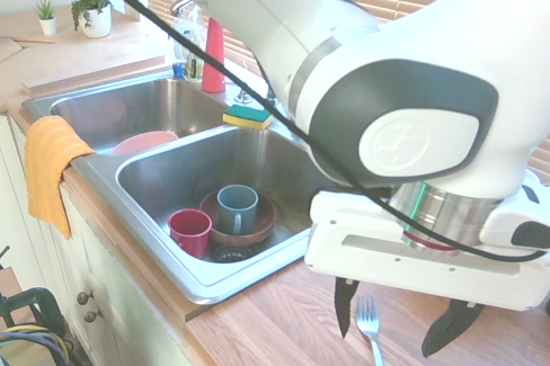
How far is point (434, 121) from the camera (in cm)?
24.9
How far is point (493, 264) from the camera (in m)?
0.361
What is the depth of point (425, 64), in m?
0.247
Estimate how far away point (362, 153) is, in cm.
26.2
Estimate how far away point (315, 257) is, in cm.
40.4
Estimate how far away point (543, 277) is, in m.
0.348
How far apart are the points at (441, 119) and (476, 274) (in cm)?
18.5
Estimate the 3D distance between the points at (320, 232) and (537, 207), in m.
0.159
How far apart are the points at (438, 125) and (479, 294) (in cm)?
20.4
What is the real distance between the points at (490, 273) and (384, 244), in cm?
8.5
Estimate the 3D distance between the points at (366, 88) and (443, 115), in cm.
4.5
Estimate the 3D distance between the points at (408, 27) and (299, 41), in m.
0.077
